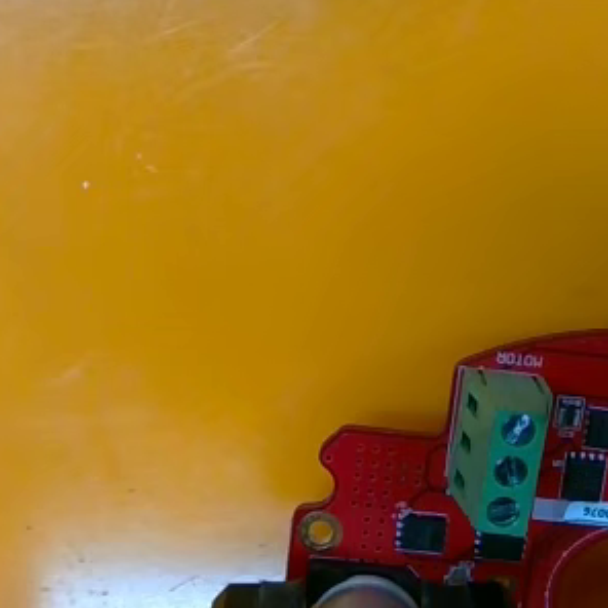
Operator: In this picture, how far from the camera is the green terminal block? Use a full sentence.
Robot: The distance from the camera to the green terminal block is 0.102 m.
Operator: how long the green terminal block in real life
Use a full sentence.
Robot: The span of the green terminal block along its longest direction is 0.021 m.
